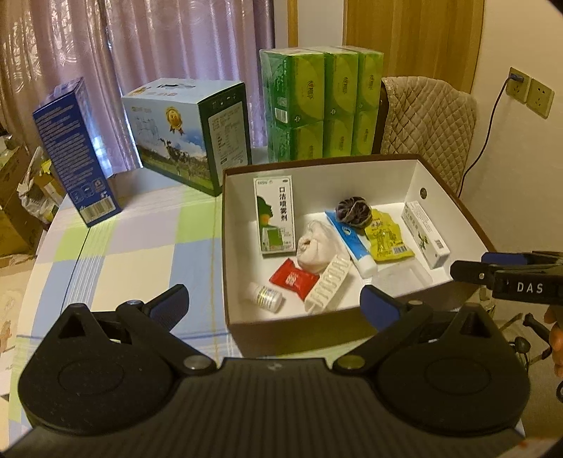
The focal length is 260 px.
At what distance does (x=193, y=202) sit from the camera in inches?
20.13

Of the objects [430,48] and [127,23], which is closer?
[430,48]

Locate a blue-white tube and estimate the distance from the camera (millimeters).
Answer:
(352, 243), 398 millimeters

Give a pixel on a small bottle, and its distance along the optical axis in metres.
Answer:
[266,296], 0.349 metres

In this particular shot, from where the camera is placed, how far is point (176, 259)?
0.41 meters

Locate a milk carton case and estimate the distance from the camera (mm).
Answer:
(187,130), 431 mm

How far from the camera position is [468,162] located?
73.2 centimetres

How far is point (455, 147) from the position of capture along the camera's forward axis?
0.69 m

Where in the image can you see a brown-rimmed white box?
(232, 247)

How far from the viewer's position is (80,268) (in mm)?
394

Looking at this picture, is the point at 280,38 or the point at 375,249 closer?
the point at 375,249

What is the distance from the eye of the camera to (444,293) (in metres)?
0.25

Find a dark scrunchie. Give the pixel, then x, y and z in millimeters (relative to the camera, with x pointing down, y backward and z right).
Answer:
[354, 210], at (-22, -416, 129)

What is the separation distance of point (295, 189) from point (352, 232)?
0.12 m

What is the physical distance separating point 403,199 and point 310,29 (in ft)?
1.93

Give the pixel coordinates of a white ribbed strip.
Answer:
(329, 284)

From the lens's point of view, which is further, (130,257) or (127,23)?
(127,23)

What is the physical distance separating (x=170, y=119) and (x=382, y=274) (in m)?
0.45

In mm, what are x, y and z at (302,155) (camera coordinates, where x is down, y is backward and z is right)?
(-133, -495, 54)

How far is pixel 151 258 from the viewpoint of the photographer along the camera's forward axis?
0.41 m

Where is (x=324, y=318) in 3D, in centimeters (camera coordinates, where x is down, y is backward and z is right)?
(8.6, -22.6, 4.5)

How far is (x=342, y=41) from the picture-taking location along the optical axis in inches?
19.87

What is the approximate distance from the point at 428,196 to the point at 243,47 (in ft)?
3.82
